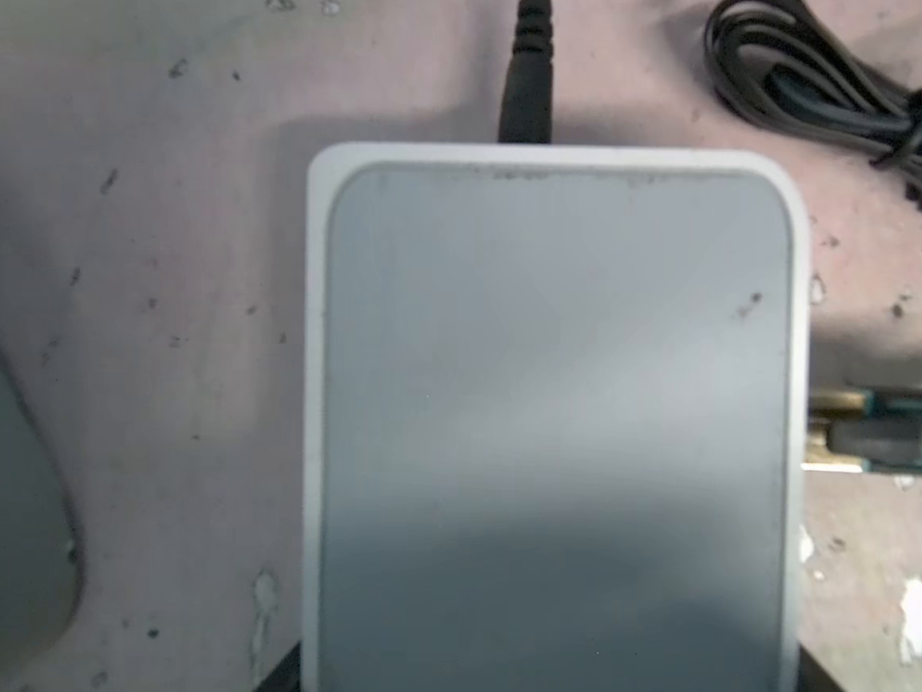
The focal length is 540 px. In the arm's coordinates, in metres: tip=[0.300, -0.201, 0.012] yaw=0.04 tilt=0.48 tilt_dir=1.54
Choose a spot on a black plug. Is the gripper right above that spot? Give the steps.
Black plug: pixel (531, 70)
Spot straight below the gripper: (533, 628)
Error right in the picture ≈ 0.000 m
Error up in the picture ≈ 0.089 m
Picture right, in the arm's axes = (cos(yaw), sin(yaw)) = (cos(0.04), sin(0.04)) = (0.999, 0.040)
Picture up, in the arm's axes = (-sin(yaw), cos(yaw)) = (-0.040, 0.999)
Move = error right * picture right + error up * picture up = 0.000 * (0.999, 0.040) + 0.089 * (-0.040, 0.999) = (-0.004, 0.089) m
Goal = tip + move = (0.300, -0.201) + (-0.004, 0.089) = (0.296, -0.112) m
Length of the move = sqrt((-0.004)^2 + 0.089^2) = 0.089 m
Lined up (within 0.02 m)? 0.089 >= 0.02, so no
